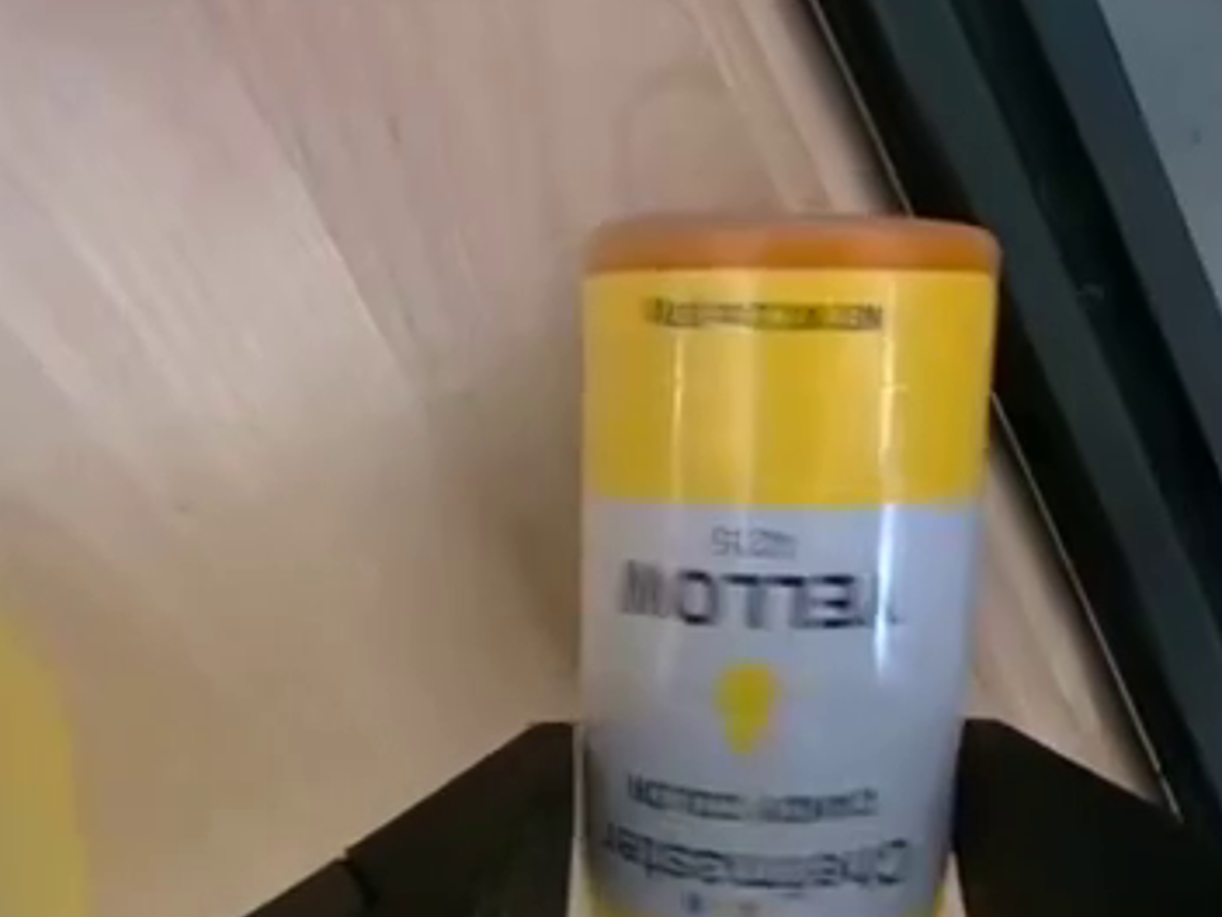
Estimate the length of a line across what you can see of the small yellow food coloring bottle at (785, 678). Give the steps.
Physical size ≈ 3.3 cm
Edges: (581, 677), (967, 680)
Size in pixels = √((967 - 581)² + (680 - 677)²) = 386 px
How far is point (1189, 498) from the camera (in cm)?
12.3
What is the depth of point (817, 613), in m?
0.088
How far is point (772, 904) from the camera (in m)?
0.091
